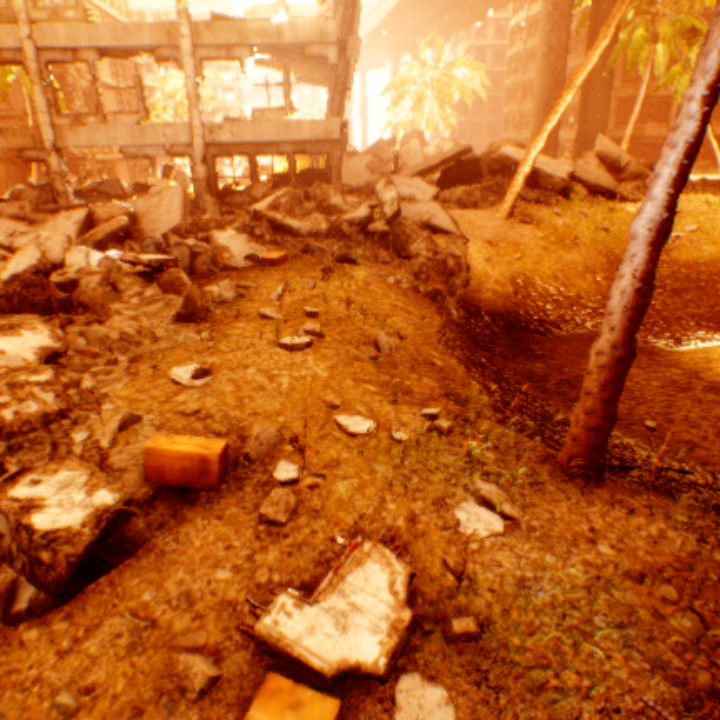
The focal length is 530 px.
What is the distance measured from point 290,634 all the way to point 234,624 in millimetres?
568

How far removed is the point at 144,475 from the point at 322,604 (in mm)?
2405

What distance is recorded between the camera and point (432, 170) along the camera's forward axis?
64.6 feet

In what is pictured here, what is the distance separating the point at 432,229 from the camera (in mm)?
16070

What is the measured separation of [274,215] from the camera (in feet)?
44.5

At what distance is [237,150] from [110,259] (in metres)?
9.30

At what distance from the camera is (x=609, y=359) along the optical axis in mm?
6097

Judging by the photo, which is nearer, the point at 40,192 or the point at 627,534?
the point at 627,534

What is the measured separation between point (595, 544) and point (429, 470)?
1.67 meters

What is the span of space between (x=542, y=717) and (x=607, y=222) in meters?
17.4

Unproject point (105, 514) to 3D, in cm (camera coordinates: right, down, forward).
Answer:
(-212, 129, 440)

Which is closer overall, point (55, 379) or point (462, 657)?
point (462, 657)

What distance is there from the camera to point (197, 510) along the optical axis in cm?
506

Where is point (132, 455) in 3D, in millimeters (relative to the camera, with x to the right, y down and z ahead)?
(-2410, 1017, 5599)

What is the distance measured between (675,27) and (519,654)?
31.7 metres

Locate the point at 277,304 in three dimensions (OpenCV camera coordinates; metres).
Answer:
(-1.54, -1.03, 9.89)

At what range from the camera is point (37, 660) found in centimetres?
380

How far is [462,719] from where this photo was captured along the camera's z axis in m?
3.36

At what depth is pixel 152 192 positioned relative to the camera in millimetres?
24033

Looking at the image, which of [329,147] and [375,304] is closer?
[375,304]

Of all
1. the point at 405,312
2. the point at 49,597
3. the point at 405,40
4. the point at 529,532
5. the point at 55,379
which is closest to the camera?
the point at 49,597

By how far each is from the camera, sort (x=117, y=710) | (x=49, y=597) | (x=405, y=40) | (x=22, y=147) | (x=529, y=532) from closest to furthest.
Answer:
(x=117, y=710) < (x=49, y=597) < (x=529, y=532) < (x=22, y=147) < (x=405, y=40)

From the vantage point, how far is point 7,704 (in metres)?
3.54
